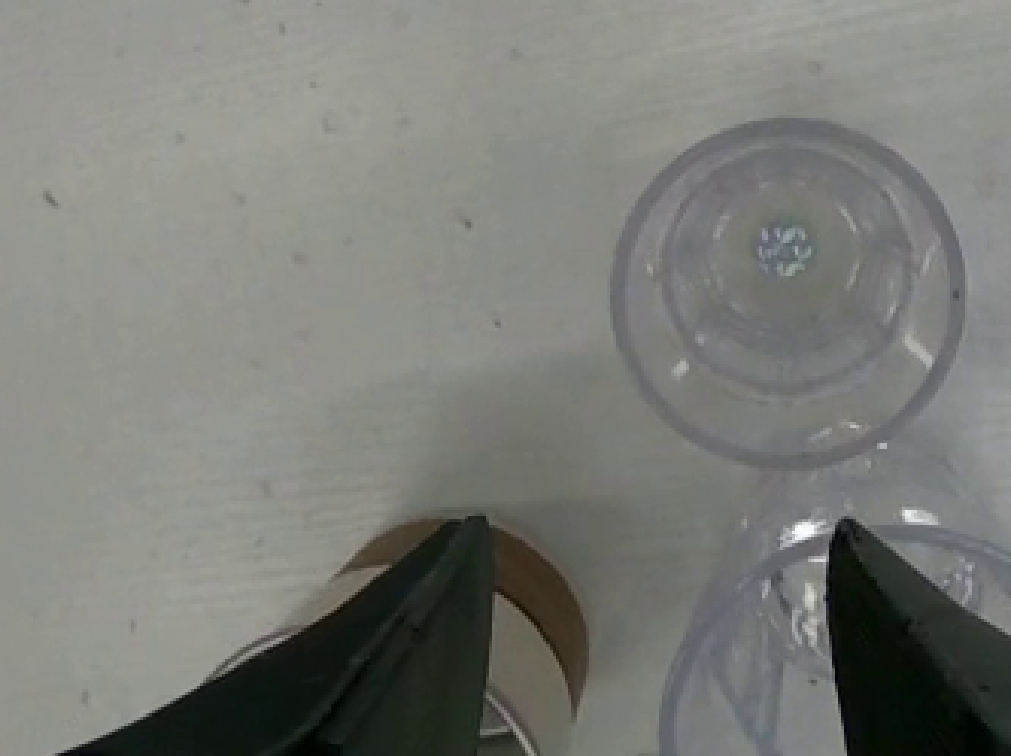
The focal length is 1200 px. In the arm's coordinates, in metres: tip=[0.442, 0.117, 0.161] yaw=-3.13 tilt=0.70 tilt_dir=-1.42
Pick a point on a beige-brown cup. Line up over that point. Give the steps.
Beige-brown cup: pixel (538, 630)
Where the gripper would land: (726, 342)
Gap right in the image: about -0.039 m
Gap up in the image: about -0.059 m
Image right, in the arm's axes = (cos(yaw), sin(yaw)) = (cos(-3.13), sin(-3.13)) = (-1.000, -0.012)
Image up, in the arm's axes = (-sin(yaw), cos(yaw)) = (0.012, -1.000)
Move = gap right * image right + gap up * image up = -0.039 * (-1.000, -0.012) + (-0.059) * (0.012, -1.000) = (0.038, 0.059) m
New position = tip + move = (0.442, 0.117) + (0.038, 0.059) = (0.480, 0.176) m
Length of the move = sqrt(0.038^2 + 0.059^2) = 0.070 m
Lined up before the move (within 0.02 m)? 0.070 >= 0.02, so no
